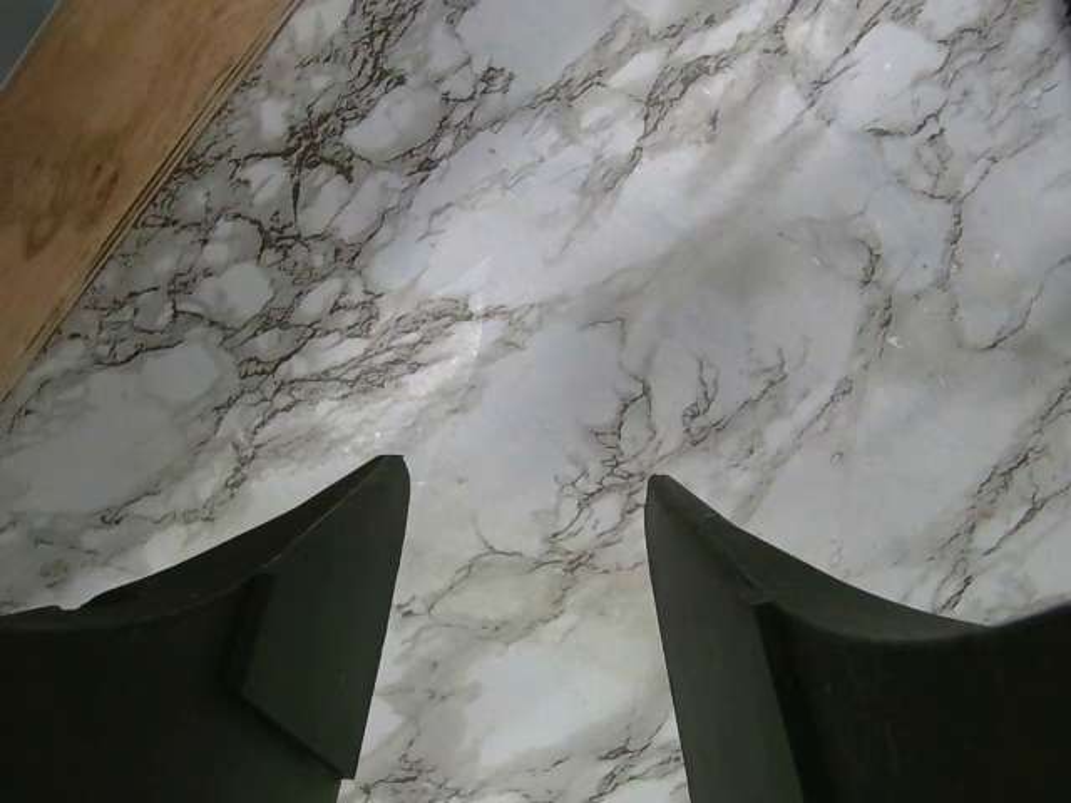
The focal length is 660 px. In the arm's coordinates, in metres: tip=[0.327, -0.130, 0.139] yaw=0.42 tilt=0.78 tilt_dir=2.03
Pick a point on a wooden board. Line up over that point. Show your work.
Wooden board: at (121, 82)
Spot straight below the gripper: (535, 425)
Error right in the picture ≈ -0.156 m
Error up in the picture ≈ 0.132 m
Picture right, in the arm's axes = (cos(yaw), sin(yaw)) = (cos(0.42), sin(0.42)) = (0.913, 0.408)
Picture up, in the arm's axes = (-sin(yaw), cos(yaw)) = (-0.408, 0.913)
Move = error right × picture right + error up × picture up = -0.156 × (0.913, 0.408) + 0.132 × (-0.408, 0.913) = (-0.196, 0.057) m
New position = tip + move = (0.327, -0.130) + (-0.196, 0.057) = (0.131, -0.073) m
Length of the move = √((-0.196)² + 0.057²) = 0.204 m
Lined up before moving (within 0.02 m)? 0.204 ≥ 0.02, so no
